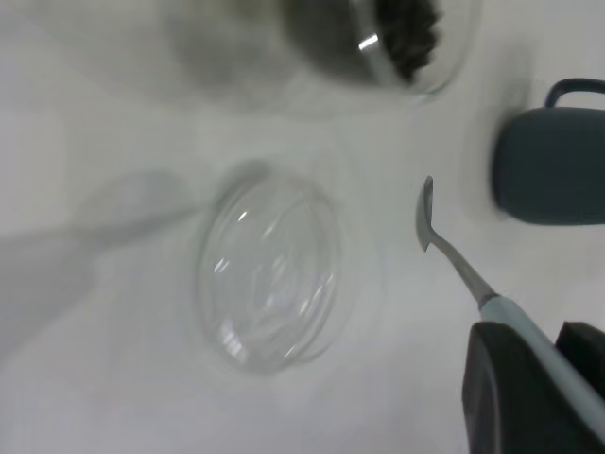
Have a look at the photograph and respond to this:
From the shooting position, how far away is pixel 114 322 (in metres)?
0.219

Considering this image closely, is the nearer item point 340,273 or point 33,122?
point 33,122

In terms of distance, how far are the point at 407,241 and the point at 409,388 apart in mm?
104

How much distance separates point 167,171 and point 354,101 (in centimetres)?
13.3

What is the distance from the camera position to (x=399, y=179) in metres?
0.368

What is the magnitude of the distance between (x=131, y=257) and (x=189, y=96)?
0.225ft

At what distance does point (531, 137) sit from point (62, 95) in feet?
1.192

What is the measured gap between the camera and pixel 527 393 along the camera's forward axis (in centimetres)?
9.8

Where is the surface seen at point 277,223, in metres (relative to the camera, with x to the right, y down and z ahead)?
(-0.015, -0.005, 0.282)

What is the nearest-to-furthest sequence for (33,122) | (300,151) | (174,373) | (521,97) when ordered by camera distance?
(33,122) < (174,373) < (300,151) < (521,97)

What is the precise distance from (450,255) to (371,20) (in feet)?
0.880

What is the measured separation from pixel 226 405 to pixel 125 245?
9.5cm

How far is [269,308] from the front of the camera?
28.4cm

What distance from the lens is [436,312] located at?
16.78 inches

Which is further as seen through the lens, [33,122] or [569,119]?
[569,119]

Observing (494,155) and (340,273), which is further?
(494,155)

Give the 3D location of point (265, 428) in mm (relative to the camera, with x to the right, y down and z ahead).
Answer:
(-22, 98, 291)

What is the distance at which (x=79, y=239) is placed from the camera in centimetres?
20.5

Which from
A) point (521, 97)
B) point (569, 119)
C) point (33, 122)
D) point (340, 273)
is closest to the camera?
point (33, 122)

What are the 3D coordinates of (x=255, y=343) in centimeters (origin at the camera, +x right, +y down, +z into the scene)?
(-2.6, 5.3, 28.0)

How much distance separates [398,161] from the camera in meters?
0.365

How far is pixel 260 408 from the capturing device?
0.941 feet

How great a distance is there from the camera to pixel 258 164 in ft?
0.883
